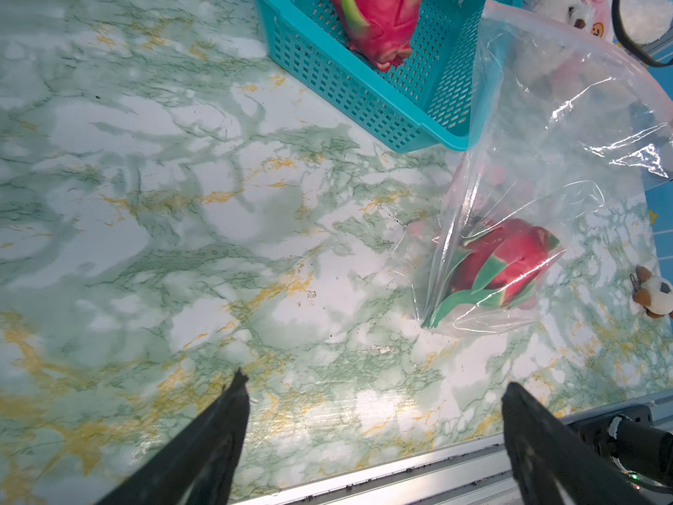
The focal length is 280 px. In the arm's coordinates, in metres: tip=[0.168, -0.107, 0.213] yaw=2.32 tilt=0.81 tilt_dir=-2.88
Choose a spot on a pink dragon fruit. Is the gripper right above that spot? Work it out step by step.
Pink dragon fruit: pixel (378, 23)
Spot straight below the gripper: (278, 340)
Gap right in the image: about 0.073 m
Gap up in the image: about 0.310 m
Image right, in the arm's axes = (cos(yaw), sin(yaw)) = (cos(2.32), sin(2.32)) = (-0.681, 0.732)
Image up, in the arm's axes = (-sin(yaw), cos(yaw)) = (-0.732, -0.681)
Move = gap right * image right + gap up * image up = 0.073 * (-0.681, 0.732) + 0.310 * (-0.732, -0.681) = (-0.277, -0.158) m
New position = tip + move = (0.168, -0.107) + (-0.277, -0.158) = (-0.109, -0.265) m
Distance to move = sqrt((-0.277)^2 + (-0.158)^2) = 0.319 m
Lined up (within 0.02 m)? 0.319 >= 0.02, so no
